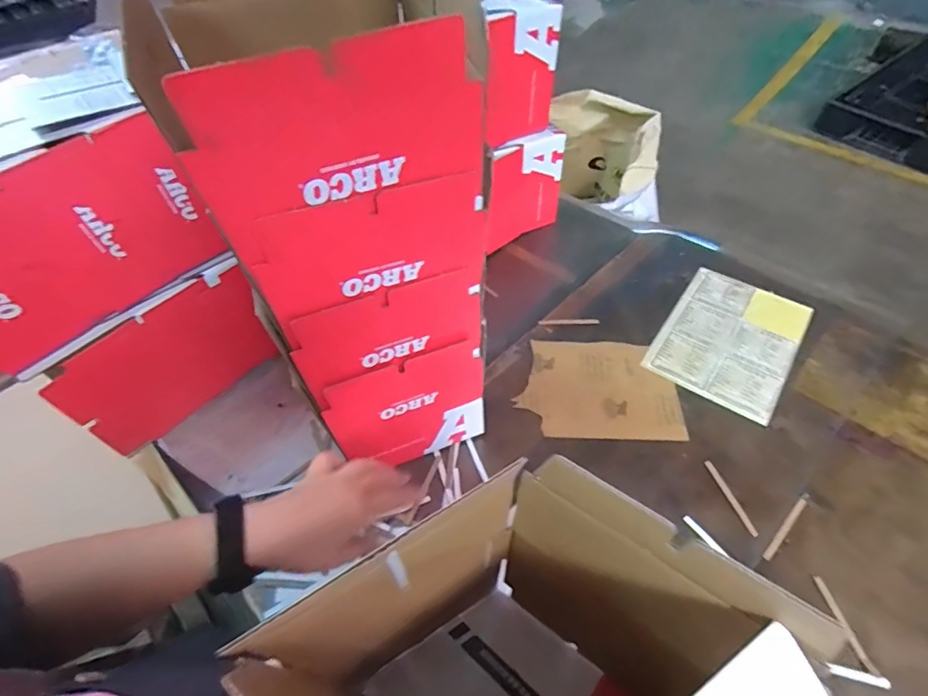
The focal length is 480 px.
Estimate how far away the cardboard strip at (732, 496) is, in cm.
58.6
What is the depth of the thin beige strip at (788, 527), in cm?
55.5
